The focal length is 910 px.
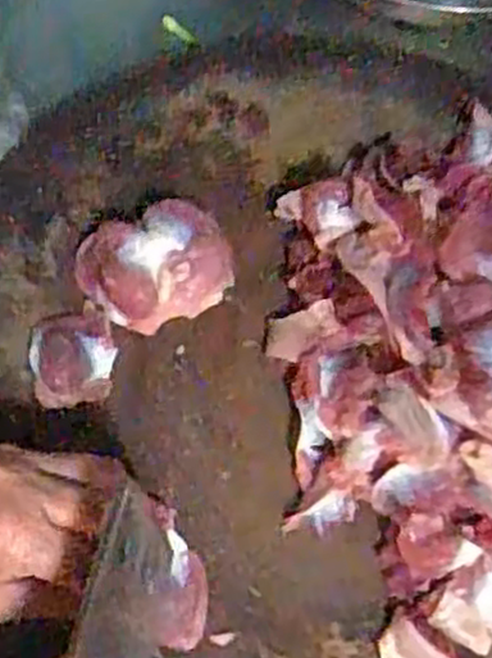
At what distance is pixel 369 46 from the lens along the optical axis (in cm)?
49.0

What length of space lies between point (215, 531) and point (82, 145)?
0.726 feet

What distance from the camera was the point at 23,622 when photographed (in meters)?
0.386

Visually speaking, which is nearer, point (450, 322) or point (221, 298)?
point (450, 322)

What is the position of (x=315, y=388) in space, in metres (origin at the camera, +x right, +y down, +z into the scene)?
(0.032, 0.027, 0.438)

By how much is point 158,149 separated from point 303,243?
10.0 cm

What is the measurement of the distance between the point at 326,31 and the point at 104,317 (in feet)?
0.647

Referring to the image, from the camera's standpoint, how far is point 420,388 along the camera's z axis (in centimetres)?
40.7

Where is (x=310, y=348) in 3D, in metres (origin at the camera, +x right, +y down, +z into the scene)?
(0.030, 0.008, 0.444)

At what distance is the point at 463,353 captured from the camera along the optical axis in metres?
0.401

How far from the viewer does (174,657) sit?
0.408m

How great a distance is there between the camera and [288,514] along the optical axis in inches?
16.91

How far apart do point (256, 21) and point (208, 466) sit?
23.9 cm

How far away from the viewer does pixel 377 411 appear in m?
0.416

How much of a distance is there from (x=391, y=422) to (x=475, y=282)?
0.233 ft

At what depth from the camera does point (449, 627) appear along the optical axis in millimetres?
423

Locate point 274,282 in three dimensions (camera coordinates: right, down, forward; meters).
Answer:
(0.014, -0.024, 0.461)

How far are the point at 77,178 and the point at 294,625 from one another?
0.250 metres

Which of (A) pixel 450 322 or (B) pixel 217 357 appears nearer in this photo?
(A) pixel 450 322

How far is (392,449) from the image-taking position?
1.362 ft

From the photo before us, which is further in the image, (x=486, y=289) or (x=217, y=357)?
(x=217, y=357)
